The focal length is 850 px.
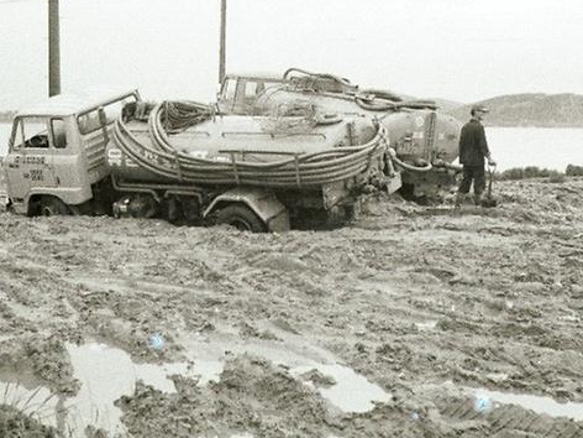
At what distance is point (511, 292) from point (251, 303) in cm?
273

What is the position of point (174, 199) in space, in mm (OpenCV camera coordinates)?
(-1823, -299, 13138)

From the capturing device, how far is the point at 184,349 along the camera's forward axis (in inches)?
291

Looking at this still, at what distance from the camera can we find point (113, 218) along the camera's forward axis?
525 inches

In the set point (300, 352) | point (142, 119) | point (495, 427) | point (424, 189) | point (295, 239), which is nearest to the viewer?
point (495, 427)

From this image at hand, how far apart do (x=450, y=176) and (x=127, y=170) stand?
5975 mm

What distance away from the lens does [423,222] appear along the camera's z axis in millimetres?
13034

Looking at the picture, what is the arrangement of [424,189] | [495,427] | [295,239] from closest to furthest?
1. [495,427]
2. [295,239]
3. [424,189]

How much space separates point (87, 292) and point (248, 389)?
3336 millimetres

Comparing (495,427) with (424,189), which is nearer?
(495,427)

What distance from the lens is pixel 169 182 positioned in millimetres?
12893

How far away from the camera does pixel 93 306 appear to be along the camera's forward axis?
864cm

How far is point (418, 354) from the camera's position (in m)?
7.11

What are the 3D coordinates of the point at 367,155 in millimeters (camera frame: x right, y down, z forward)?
(1060, -892, 11932)

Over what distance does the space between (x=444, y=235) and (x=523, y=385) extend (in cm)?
550

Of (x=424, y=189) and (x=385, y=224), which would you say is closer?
(x=385, y=224)

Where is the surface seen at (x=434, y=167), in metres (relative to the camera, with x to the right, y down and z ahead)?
(2.59, -0.93, 15.55)

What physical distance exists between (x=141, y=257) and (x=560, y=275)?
5031mm

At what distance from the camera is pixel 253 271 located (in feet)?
32.6

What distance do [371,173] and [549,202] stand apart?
5.22 m

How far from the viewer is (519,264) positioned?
10.1 m

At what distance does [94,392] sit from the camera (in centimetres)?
648

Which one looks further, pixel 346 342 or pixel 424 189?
pixel 424 189
